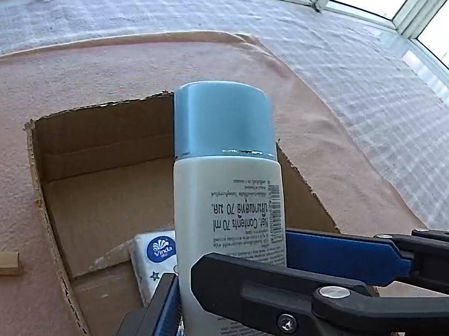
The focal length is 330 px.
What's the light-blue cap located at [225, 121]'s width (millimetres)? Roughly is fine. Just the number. 39
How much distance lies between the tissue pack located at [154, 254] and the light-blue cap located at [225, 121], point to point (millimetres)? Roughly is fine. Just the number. 110
